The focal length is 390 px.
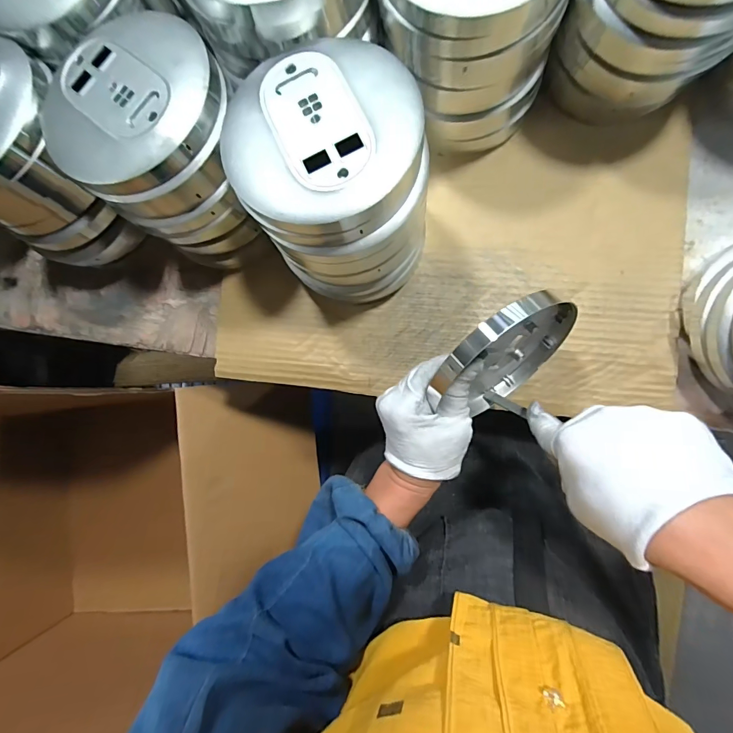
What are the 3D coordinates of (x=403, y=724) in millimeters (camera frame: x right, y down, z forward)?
(19, 180, 197)

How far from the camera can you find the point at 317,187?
243 millimetres

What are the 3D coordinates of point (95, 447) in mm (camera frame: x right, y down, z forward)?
(-630, 188, 914)

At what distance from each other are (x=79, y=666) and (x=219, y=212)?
98.3cm

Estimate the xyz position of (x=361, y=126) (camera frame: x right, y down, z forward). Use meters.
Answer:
(-0.003, -0.150, 0.242)

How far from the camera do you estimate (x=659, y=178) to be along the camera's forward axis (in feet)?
1.167

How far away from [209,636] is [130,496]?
2.695ft

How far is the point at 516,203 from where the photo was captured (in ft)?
1.240

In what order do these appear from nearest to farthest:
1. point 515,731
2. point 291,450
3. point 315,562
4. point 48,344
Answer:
point 515,731 → point 315,562 → point 291,450 → point 48,344

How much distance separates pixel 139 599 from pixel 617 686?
102.5 cm

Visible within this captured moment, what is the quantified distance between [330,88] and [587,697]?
1.275 ft

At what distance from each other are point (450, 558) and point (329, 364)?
216mm

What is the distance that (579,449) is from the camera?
0.225 metres

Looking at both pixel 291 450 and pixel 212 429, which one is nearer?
pixel 212 429

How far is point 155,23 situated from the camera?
278 millimetres

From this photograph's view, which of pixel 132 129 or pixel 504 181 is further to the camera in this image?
pixel 504 181

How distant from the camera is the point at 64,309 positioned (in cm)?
45.4

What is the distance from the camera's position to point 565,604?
332 mm

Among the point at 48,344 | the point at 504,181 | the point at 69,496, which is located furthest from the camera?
the point at 48,344

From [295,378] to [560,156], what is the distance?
34.2 cm

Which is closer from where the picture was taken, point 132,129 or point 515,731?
point 515,731

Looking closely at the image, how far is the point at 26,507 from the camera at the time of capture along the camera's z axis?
78.5 centimetres

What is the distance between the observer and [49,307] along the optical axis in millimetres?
455
